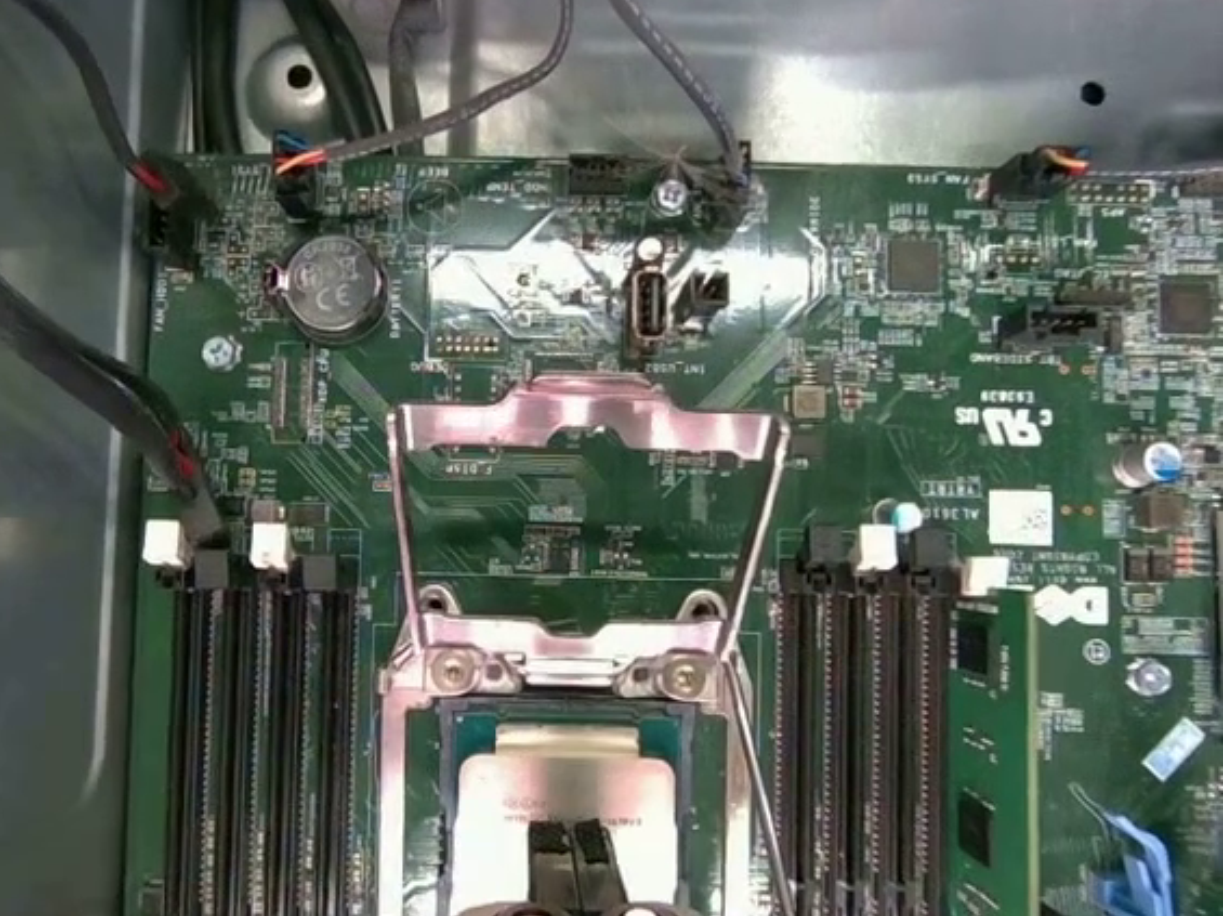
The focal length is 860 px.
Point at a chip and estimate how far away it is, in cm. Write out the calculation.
Position in the image: (1187, 297)
Edges: (1188, 278), (1188, 334)
Size in the image = 334 - 278 = 56 px
Actual size: about 1.2 cm
Depth = focal length * actual size / size in the image = 860 * 1.2 / 56 = 18.4 cm
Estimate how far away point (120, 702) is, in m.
0.17
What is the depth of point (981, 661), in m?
0.16
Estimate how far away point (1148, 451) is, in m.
0.17
